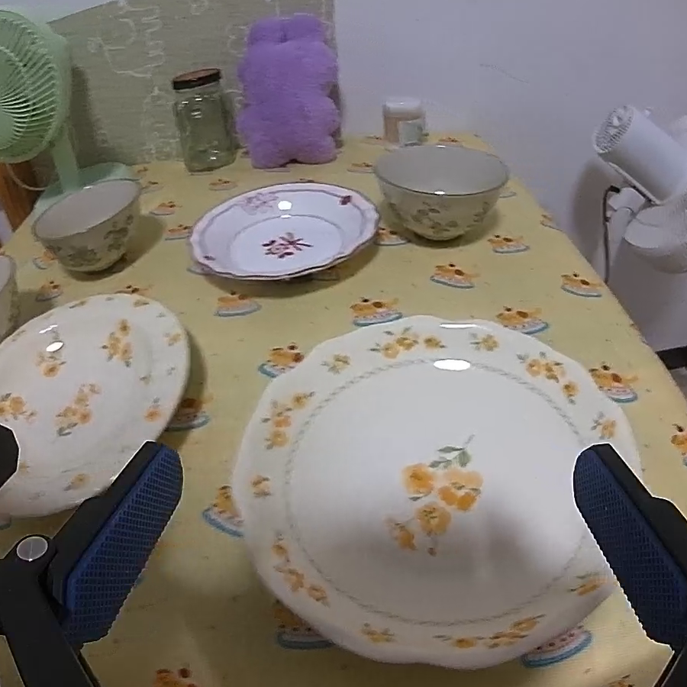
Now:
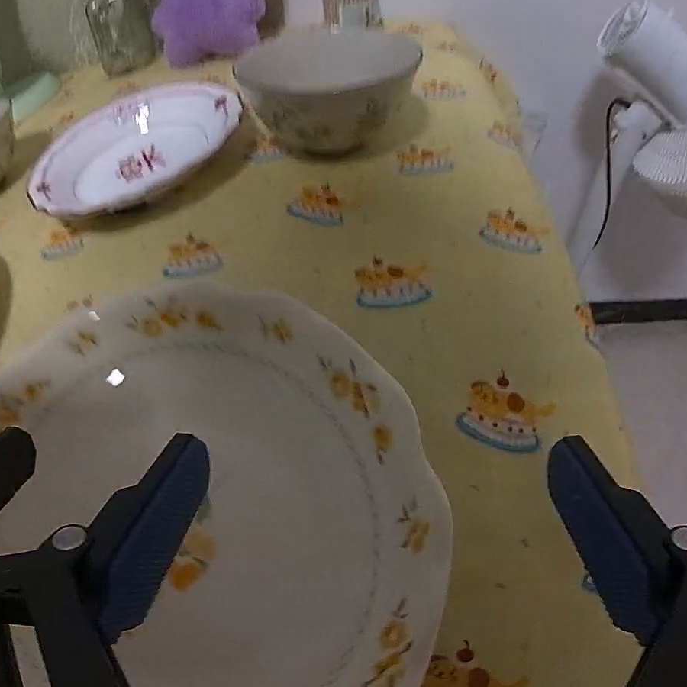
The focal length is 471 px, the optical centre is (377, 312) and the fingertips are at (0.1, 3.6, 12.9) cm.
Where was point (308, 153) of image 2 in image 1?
[427, 240]
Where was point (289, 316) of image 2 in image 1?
[494, 332]
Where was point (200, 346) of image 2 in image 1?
[429, 362]
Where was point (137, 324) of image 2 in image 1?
[379, 348]
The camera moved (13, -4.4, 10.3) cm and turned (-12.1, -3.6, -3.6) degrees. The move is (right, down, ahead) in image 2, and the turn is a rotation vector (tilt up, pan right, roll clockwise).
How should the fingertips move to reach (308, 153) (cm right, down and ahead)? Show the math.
In image 1: (427, 240)
Lens distortion: small
Without the rotation = (427, 240) rotated by (12.1, 3.6, 3.6) degrees = (469, 137)
Disparity in x = 469 - 308 = 161 px
Pixels from centre = 469 - 377 = 92 px
Depth = (focal length * move right - pixels from centre * move ahead) / disparity = (471 * 13 - 92 * 10.3) / 161 = (6123 - 947.6) / 161 = 5175.4 / 161 = 32.1 cm
Right of the camera ≈ -4.9 cm
Down from the camera ≈ -11.3 cm
From the fingertips = (right, down, depth) - fingertips = (-4.9, -11.3, 32.1) - (0.1, 3.6, 12.9) = (-5.0, -14.9, 19.2) cm
Between the fingers? no
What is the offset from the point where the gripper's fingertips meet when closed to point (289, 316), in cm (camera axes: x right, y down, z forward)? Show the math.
In image 1: (494, 332)
Lens distortion: small
Without the rotation = (494, 332) rotated by (12.1, 3.6, 3.6) degrees = (529, 240)
Disparity in x = 529 - 289 = 240 px
Pixels from centre = 529 - 377 = 152 px
Depth = (focal length * move right - pixels from centre * move ahead) / disparity = (471 * 13 - 152 * 10.3) / 240 = (6123 - 1565.6) / 240 = 4557.4 / 240 = 19.0 cm
Right of the camera = (x - centre x) * depth / focal length = (289 - 377) * 19.0 / 471 = -3.5 cm
Down from the camera = (y - centre y) * depth / focal length = (316 - 312) * 19.0 / 471 = 0.2 cm
From the fingertips = (right, down, depth) - fingertips = (-3.5, 0.2, 19.0) - (0.1, 3.6, 12.9) = (-3.6, -3.4, 6.1) cm
Between the fingers? no
